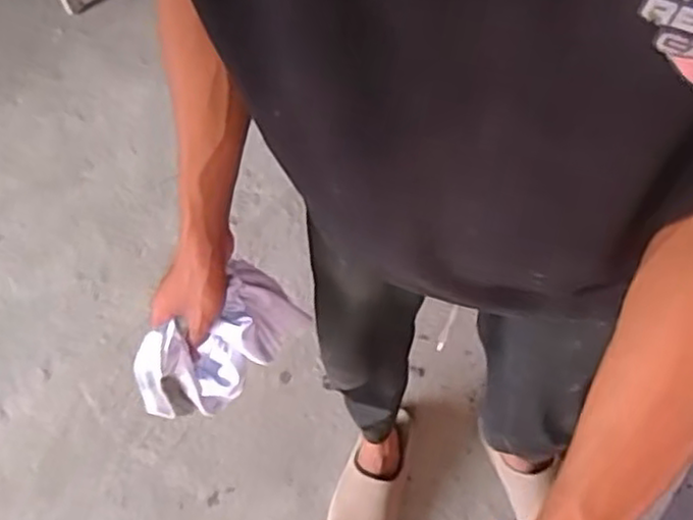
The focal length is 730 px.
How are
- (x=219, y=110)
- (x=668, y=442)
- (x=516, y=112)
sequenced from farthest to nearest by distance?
(x=219, y=110)
(x=668, y=442)
(x=516, y=112)

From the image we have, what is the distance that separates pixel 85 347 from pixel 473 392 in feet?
2.64

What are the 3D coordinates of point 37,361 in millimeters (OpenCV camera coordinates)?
(-627, 206, 1470)

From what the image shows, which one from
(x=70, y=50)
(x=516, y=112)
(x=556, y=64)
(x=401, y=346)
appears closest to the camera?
(x=556, y=64)

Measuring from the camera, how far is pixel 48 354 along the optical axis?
1.49m

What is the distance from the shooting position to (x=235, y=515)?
1.31m

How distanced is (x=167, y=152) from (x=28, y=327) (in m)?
0.55

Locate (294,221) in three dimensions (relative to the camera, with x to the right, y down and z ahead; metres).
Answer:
(-0.124, -0.091, 1.720)

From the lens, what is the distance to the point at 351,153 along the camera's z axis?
1.354ft

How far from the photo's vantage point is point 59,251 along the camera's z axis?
5.505 feet

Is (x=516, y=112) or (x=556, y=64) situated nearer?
(x=556, y=64)

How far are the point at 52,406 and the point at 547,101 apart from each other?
1336mm

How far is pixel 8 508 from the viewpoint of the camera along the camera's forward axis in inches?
50.91

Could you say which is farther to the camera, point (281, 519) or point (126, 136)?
point (126, 136)

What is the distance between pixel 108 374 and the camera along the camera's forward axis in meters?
1.47

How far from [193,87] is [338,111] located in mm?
183

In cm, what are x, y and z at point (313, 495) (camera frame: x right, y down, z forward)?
(-6.1, 43.6, 134.6)

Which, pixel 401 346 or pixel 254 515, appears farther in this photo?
pixel 254 515

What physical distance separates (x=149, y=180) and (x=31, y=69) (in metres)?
0.67

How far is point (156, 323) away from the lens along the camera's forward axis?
2.302ft

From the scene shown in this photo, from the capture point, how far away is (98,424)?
1408 millimetres

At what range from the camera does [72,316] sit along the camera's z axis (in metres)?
1.55

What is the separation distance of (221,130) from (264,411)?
0.96 metres
